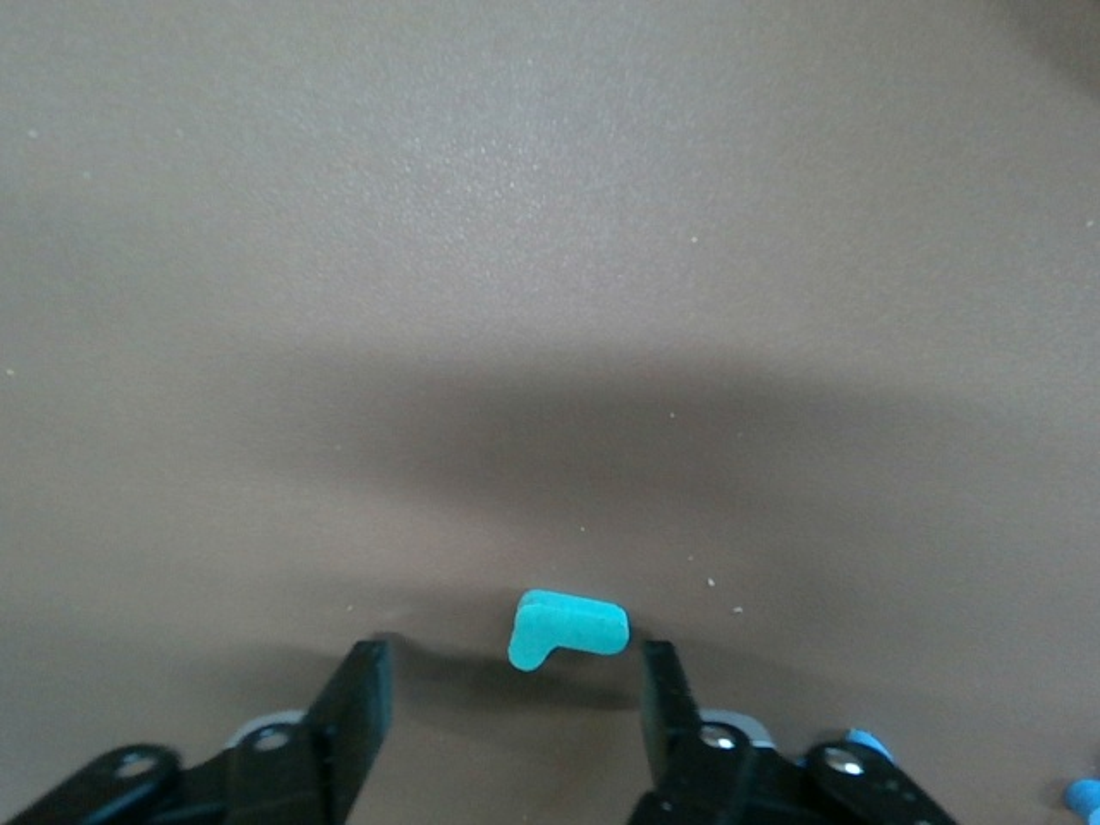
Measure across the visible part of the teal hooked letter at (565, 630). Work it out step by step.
True size ≈ 2.6 cm
Edge pixels: (513, 630), (629, 630)
Size in pixels = 629 − 513 = 116 px
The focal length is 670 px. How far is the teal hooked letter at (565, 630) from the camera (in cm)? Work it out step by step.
Depth = focal length × true size / size in pixels = 670 × 2.6 / 116 = 15.0 cm
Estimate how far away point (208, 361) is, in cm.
14.7
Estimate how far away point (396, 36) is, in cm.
13.4
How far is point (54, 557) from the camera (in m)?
0.157
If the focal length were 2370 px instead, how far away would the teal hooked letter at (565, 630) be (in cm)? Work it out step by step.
Depth = focal length × true size / size in pixels = 2370 × 2.6 / 116 = 53.1 cm
